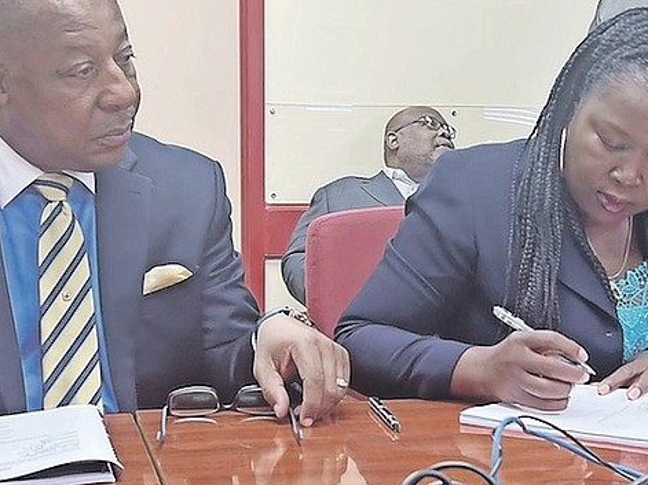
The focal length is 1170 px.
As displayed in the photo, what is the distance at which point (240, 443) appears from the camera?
3.88 ft

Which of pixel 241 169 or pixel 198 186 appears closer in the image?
pixel 198 186

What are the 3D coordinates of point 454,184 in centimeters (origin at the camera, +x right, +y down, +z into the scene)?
(18, -8, 166)

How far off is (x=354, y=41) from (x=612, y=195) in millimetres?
1636

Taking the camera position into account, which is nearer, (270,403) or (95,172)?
(270,403)

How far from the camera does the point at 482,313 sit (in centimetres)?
166

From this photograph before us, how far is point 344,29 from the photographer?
3.16m

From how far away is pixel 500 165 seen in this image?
168cm

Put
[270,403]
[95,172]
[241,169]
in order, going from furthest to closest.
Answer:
[241,169] > [95,172] > [270,403]

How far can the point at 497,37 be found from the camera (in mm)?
3212

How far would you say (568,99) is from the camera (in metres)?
1.67

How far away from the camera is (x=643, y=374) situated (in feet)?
4.77

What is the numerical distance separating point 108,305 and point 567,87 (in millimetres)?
719

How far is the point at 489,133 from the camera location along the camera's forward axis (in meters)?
3.24

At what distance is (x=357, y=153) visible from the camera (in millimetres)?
3205

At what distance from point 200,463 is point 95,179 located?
554mm

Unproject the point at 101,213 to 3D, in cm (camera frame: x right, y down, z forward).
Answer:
(-29, -4, 154)

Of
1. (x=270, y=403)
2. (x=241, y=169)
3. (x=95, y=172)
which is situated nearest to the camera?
(x=270, y=403)

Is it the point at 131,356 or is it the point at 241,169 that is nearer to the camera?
the point at 131,356

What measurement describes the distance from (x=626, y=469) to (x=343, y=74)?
2.20 meters

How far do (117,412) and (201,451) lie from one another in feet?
0.94

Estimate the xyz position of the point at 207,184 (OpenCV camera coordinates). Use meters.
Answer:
(-0.16, -0.08, 1.63)

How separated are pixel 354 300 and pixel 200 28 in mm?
1480
